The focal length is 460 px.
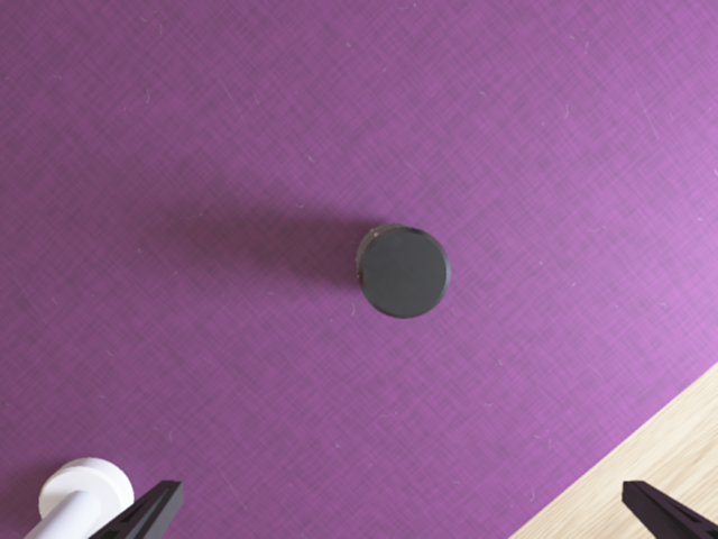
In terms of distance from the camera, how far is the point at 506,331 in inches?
19.03

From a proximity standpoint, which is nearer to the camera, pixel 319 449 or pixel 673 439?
pixel 319 449

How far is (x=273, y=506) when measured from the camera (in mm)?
505

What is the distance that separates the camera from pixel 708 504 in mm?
1363

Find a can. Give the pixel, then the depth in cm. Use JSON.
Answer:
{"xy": [402, 270], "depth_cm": 36.1}

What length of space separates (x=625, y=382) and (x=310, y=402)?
339 mm

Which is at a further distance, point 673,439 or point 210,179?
point 673,439

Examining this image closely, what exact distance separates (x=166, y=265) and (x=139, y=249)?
0.031m

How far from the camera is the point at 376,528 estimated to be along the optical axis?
51.1 cm

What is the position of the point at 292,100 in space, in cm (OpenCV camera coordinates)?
(-6.5, -16.5, 44.8)

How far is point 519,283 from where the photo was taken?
0.477 meters

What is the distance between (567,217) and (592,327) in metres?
0.120

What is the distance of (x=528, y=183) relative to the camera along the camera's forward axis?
1.520 ft

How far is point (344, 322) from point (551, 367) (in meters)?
0.226

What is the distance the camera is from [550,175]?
0.463 metres

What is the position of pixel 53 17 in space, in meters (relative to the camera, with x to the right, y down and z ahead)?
(-0.289, -0.238, 0.434)

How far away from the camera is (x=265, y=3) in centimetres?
43.6

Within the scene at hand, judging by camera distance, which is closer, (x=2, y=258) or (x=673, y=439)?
(x=2, y=258)
